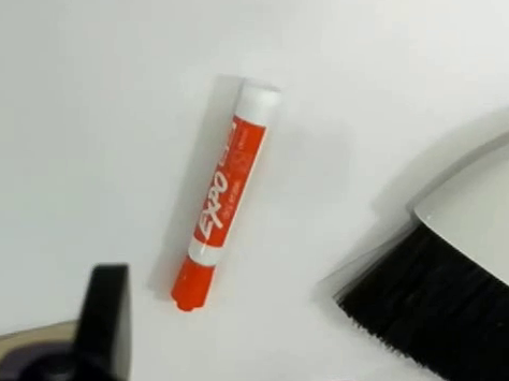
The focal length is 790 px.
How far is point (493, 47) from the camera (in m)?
0.37
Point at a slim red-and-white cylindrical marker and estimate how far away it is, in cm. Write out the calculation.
Pixel: (259, 96)
Opposite edges: (186, 310), (263, 84)
Apparent size = sqrt((263 - 186)^2 + (310 - 84)^2) = 239 px
Real size ≈ 11.8 cm
Distance = focal length * real size / apparent size = 790 * 11.8 / 239 = 39.0 cm
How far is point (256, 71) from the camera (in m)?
0.37
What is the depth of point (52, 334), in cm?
41.3
